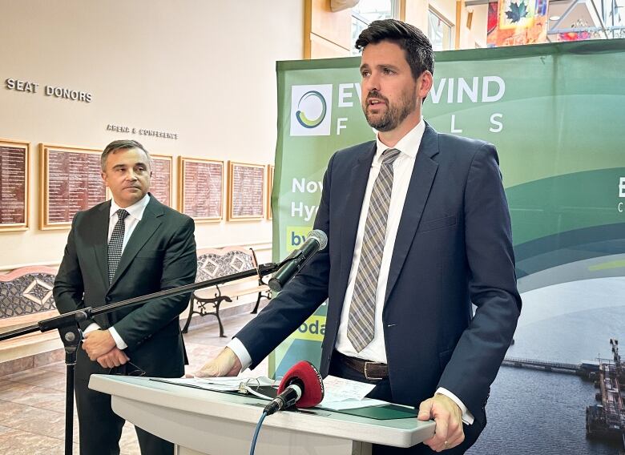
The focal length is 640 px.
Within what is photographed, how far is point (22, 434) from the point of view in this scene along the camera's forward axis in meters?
4.28

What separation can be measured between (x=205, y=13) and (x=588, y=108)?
6.10 metres

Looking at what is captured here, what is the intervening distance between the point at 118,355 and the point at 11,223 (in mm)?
3514

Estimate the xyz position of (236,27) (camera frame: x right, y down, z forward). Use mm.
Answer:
(-1019, -2691, 8617)

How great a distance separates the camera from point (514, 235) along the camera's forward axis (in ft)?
9.92

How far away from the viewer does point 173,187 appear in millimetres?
7586

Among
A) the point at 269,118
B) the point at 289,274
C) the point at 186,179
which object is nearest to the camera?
the point at 289,274

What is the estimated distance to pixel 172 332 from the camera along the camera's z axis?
9.66ft

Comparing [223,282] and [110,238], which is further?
[110,238]

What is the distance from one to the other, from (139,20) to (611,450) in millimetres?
6131

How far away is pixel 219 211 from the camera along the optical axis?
27.7ft

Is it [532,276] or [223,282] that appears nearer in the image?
[223,282]

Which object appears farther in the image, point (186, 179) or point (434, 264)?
point (186, 179)

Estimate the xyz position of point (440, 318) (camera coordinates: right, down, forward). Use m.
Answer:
(0.32, 0.23, 1.59)

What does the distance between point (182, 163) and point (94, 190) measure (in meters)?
1.38

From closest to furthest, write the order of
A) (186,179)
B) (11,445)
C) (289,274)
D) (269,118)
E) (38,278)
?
(289,274) < (11,445) < (38,278) < (186,179) < (269,118)

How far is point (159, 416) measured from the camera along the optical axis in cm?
119

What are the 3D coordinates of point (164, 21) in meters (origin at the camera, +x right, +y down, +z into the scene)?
(-1.69, -2.35, 7.30)

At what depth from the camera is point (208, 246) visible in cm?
825

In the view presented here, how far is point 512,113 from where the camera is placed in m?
2.98

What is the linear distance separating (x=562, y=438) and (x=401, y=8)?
1139cm

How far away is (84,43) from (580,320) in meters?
5.32

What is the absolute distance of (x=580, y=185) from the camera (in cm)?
289
